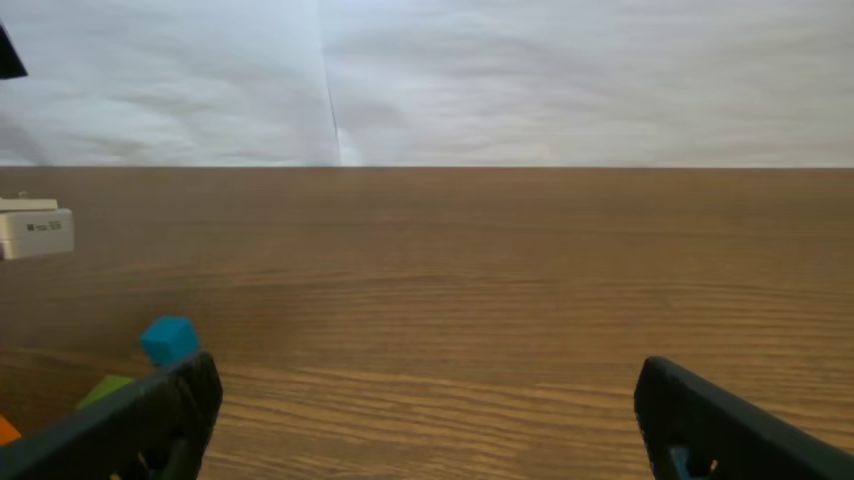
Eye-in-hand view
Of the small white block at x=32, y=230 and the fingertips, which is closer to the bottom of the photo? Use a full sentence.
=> The fingertips are nearer the bottom of the photo than the small white block at x=32, y=230.
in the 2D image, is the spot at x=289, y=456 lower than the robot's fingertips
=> Yes.
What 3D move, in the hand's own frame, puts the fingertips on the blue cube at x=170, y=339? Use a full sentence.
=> The gripper should go 19.9 centimetres left, 14.8 centimetres down and 18.1 centimetres forward.
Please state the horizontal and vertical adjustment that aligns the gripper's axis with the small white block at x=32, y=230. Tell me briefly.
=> Move the gripper 20.5 centimetres left and 2.6 centimetres down.
